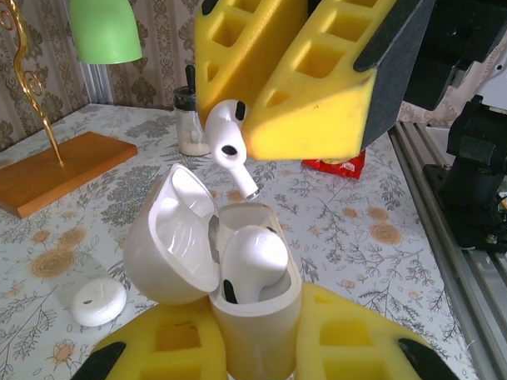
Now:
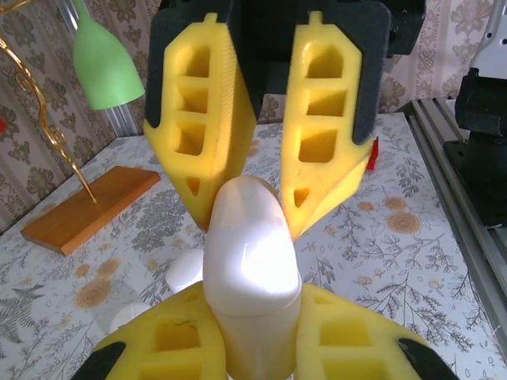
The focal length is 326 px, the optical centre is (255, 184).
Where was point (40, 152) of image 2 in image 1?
[1, 101]
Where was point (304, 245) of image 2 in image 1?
[288, 241]
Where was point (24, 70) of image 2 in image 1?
[9, 1]
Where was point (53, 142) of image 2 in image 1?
[25, 90]
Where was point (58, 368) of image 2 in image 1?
[3, 342]
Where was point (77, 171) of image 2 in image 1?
[46, 127]
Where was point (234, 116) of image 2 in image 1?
moved
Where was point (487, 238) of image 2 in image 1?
[461, 258]
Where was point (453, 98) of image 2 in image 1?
[432, 126]
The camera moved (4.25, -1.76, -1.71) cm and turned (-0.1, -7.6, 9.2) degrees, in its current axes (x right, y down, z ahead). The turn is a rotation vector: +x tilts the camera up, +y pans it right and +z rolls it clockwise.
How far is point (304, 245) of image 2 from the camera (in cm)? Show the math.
Same point in image 1: (288, 241)
Lens distortion: small
Without the rotation = (288, 241) rotated by (0.1, 7.6, -9.2) degrees = (341, 232)
Disparity in x = 341 − 304 = 37 px
Pixels from centre = 341 − 255 = 86 px
Depth = (focal length × move right − pixels from centre × move ahead) ÷ disparity = (326 × 4.25 − 86 × (-1.71)) ÷ 37 = (1385.5 − (-147.06)) ÷ 37 = 1532.56 ÷ 37 = 41.4 cm
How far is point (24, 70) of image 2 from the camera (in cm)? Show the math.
Same point in image 1: (9, 1)
Lens distortion: small
Without the rotation = (9, 1) rotated by (0.1, 7.6, -9.2) degrees = (48, 51)
Disparity in x = 48 − 24 = 24 px
Pixels from centre = 48 − 255 = -207 px
Depth = (focal length × move right − pixels from centre × move ahead) ÷ disparity = (326 × 4.25 − (-207) × (-1.71)) ÷ 24 = (1385.5 − 353.97) ÷ 24 = 1031.53 ÷ 24 = 43.0 cm
